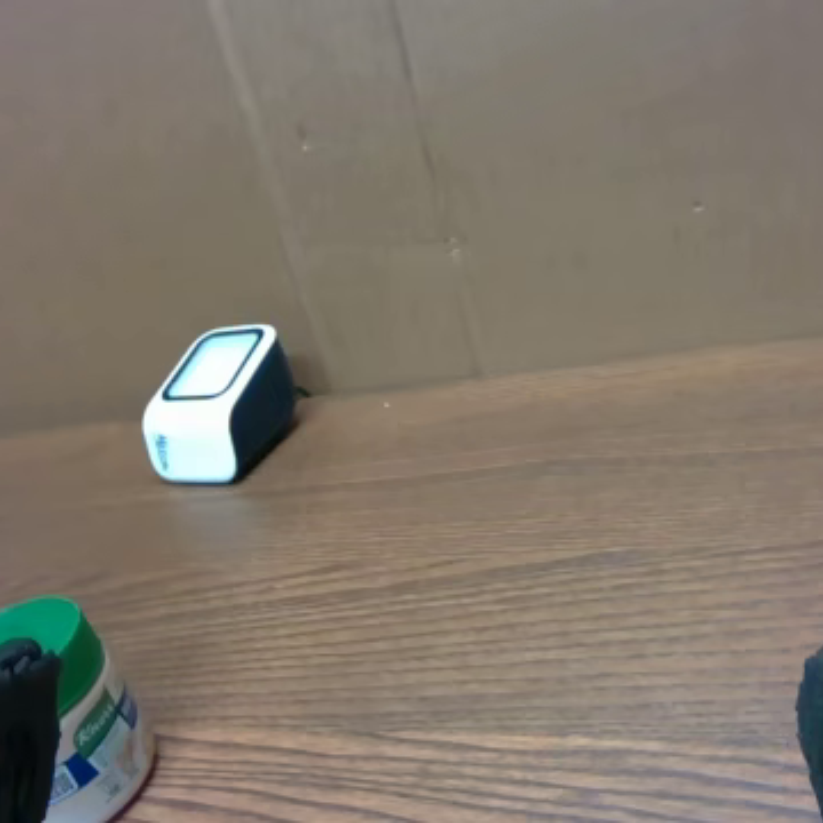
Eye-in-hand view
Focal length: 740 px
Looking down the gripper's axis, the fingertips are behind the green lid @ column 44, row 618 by 18 centimeters.
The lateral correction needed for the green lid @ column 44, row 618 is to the left.
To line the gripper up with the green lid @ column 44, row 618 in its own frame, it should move 17 centimeters to the left and 14 centimeters down.
